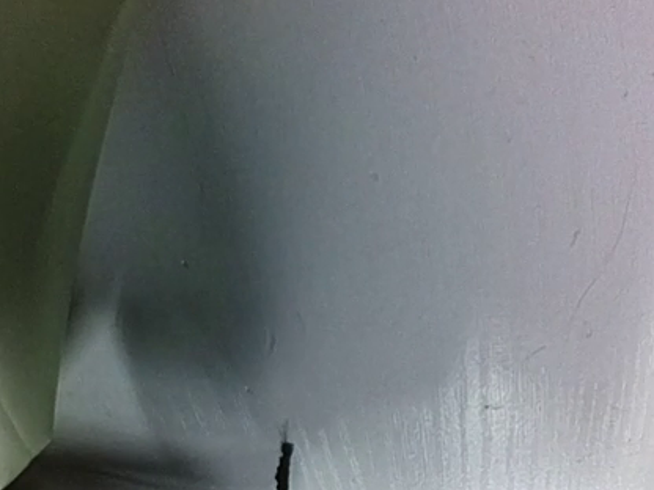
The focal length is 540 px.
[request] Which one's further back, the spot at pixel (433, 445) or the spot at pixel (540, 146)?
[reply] spot at pixel (433, 445)
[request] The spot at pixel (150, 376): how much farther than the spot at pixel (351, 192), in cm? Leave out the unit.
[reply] 2.2
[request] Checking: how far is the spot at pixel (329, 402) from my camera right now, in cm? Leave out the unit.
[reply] 10.5
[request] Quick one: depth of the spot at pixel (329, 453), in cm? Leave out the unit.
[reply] 10.9
